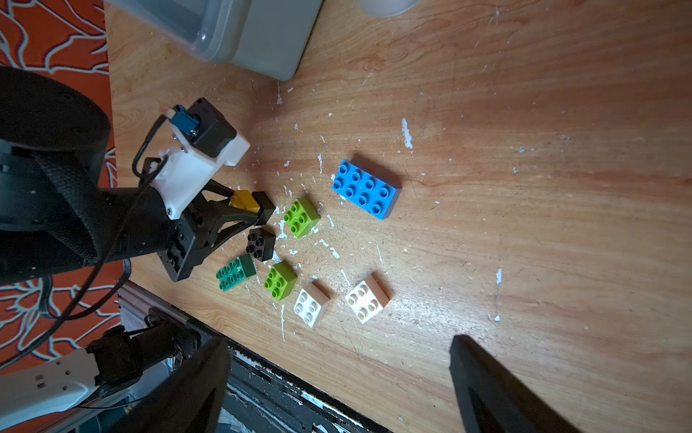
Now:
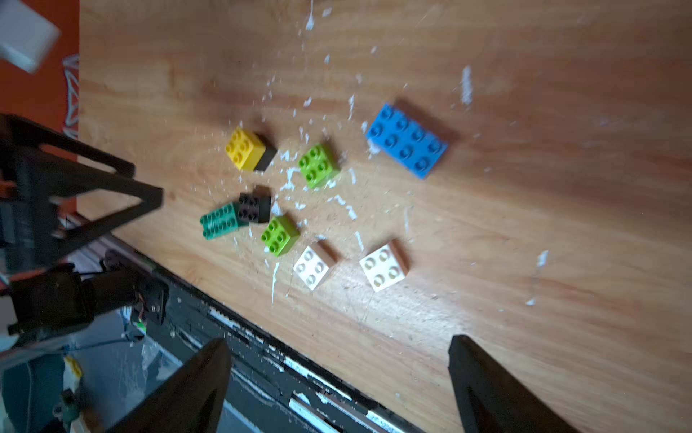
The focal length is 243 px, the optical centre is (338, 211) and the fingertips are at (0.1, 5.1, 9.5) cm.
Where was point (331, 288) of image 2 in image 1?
[329, 322]
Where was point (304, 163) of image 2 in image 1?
[288, 217]
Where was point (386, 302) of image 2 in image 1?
[376, 331]
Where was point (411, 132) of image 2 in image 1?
[365, 182]
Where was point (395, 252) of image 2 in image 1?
[374, 285]
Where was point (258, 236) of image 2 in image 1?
[263, 283]
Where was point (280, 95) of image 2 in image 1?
[266, 160]
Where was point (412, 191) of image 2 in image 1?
[380, 228]
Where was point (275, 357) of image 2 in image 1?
[294, 392]
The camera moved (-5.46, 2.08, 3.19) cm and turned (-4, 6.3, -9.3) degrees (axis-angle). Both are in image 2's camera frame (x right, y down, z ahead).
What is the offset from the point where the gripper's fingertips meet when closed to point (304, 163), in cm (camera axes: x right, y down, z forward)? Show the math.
Match in image 1: (288, 217)
Lens distortion: small
With the camera's turn undone = (288, 217) rotated by (4, -6.3, 9.3) degrees = (260, 189)
Parallax in x = 260 - 304 = -44 px
Pixels from centre = 260 - 338 = -78 px
Depth = (focal length · move right - pixels from centre · move ahead) / parallax = (243 · (-5.46) - (-78) · 3.19) / (-44) = (-1326.78 - (-248.82)) / (-44) = -1077.96 / (-44) = 24.5 cm
Right of the camera ≈ -3.5 cm
Down from the camera ≈ -4.5 cm
From the fingertips = (right, down, depth) - fingertips = (-3.5, -4.5, 24.5) - (0.1, 5.1, 9.5) = (-3.6, -9.6, 15.0) cm
If I closed now, would that point be between the fingertips? no
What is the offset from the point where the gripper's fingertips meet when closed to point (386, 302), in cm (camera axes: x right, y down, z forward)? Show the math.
Match in image 1: (376, 331)
Lens distortion: small
With the camera's turn undone = (376, 331) rotated by (4, -6.3, 9.3) degrees = (331, 312)
Parallax in x = 331 - 386 = -55 px
Pixels from centre = 331 - 338 = -7 px
Depth = (focal length · move right - pixels from centre · move ahead) / parallax = (243 · (-5.46) - (-7) · 3.19) / (-55) = (-1326.78 - (-22.33)) / (-55) = -1304.45 / (-55) = 23.7 cm
Right of the camera ≈ 4.7 cm
Down from the camera ≈ 8.3 cm
From the fingertips = (right, down, depth) - fingertips = (4.7, 8.3, 23.7) - (0.1, 5.1, 9.5) = (4.6, 3.2, 14.2) cm
If I closed now, would that point be between the fingertips? no
